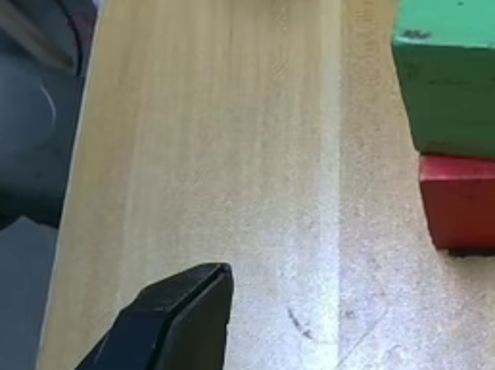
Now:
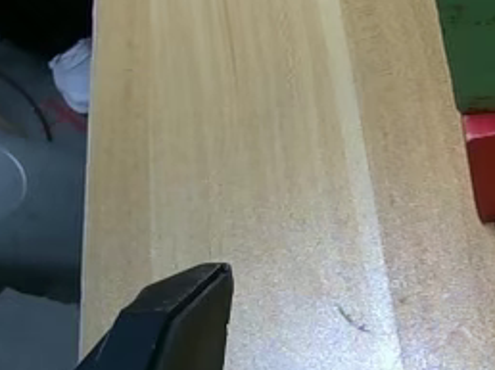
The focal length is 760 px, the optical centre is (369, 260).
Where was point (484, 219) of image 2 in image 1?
[438, 246]
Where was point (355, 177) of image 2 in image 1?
[326, 184]
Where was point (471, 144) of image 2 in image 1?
[424, 184]
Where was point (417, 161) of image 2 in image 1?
[386, 178]
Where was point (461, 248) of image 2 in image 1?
[412, 270]
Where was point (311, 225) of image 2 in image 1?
[277, 225]
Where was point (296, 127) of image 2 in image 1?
[278, 125]
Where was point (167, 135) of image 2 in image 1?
[157, 113]
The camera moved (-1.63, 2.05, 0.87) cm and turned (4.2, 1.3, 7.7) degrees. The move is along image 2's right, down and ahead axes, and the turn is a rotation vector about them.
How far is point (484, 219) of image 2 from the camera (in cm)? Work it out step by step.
Same point in image 1: (438, 246)
Lens distortion: small
With the camera's turn undone = (438, 246) rotated by (-4.2, -1.3, -7.7) degrees = (422, 294)
Shift in y = 294 − 219 = 75 px
Pixels from centre = 294 − 260 = 34 px
Depth = (focal length × move down − pixels from centre × move ahead) ÷ shift = (760 × 2.05 − 34 × 0.87) ÷ 75 = (1558 − 29.58) ÷ 75 = 1528.42 ÷ 75 = 20.4 cm
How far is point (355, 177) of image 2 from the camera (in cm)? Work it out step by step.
Same point in image 1: (326, 184)
Lens distortion: small
With the camera's turn undone = (326, 184) rotated by (-4.2, -1.3, -7.7) degrees = (303, 247)
Shift in y = 247 − 177 = 70 px
Pixels from centre = 247 − 260 = -13 px
Depth = (focal length × move down − pixels from centre × move ahead) ÷ shift = (760 × 2.05 − (-13) × 0.87) ÷ 70 = (1558 − (-11.31)) ÷ 70 = 1569.31 ÷ 70 = 22.4 cm
